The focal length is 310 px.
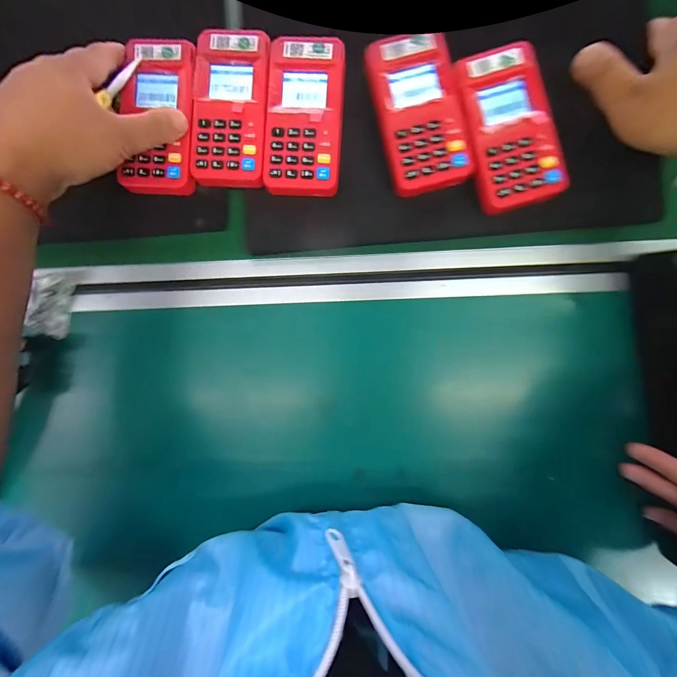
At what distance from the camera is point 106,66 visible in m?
0.24

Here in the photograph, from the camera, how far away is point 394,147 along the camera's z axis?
247 millimetres

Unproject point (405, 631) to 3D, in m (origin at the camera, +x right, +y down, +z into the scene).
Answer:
(0.030, 0.130, 0.138)

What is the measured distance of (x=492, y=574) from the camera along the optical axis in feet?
0.56

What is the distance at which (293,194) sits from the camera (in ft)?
0.84

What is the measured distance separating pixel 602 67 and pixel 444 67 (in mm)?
110

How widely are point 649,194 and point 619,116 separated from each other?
3.00 inches

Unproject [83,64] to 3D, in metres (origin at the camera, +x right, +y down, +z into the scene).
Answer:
(-0.182, -0.195, 0.221)

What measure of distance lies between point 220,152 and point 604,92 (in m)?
0.29

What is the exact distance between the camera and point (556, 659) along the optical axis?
130 millimetres

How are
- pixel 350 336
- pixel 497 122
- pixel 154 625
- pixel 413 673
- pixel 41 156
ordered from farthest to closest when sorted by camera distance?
pixel 350 336 > pixel 497 122 > pixel 41 156 > pixel 154 625 > pixel 413 673

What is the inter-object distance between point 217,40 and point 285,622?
15.61 inches

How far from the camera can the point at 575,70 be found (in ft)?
0.77

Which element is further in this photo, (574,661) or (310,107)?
(310,107)

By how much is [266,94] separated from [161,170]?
10.6 centimetres

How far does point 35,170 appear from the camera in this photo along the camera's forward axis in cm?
18.5

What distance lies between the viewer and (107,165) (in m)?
0.22

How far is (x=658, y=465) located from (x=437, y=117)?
308 millimetres

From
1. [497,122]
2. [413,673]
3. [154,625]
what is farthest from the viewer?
[497,122]

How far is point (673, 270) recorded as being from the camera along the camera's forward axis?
243mm

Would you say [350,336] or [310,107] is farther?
[350,336]

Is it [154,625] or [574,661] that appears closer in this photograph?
[574,661]

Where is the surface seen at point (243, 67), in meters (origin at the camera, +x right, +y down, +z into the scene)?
(-0.078, -0.222, 0.255)
